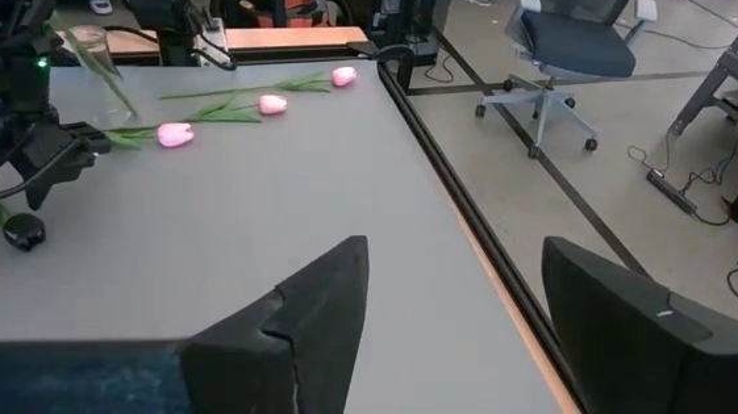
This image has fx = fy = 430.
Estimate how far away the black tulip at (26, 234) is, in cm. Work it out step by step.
Physical size ≈ 3.9 cm
Edge pixels: (14, 216), (34, 246)
Apparent size = √((34 − 14)² + (246 − 216)²) = 36 px
Depth = focal length × physical size ÷ apparent size = 430 × 3.9 ÷ 36 = 46.6 cm
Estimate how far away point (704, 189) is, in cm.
222.0
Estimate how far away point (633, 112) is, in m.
2.667
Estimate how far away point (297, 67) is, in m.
0.823
